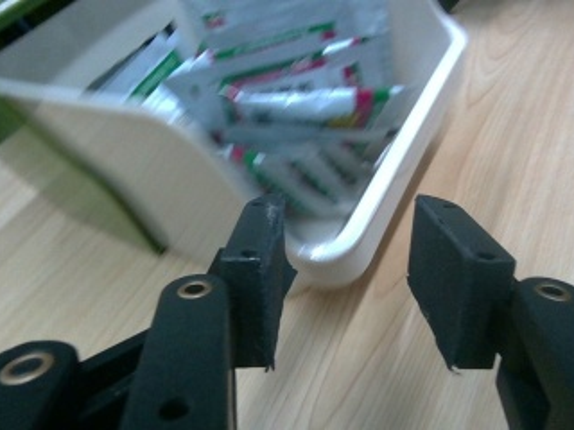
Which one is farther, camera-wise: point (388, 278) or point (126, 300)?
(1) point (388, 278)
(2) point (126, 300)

2

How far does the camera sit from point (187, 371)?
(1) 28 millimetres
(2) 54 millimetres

2

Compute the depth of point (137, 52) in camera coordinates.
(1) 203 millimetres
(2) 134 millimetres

1

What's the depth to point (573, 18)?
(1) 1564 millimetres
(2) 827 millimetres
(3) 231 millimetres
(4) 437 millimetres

3

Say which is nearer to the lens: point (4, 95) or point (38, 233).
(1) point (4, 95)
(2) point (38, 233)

1

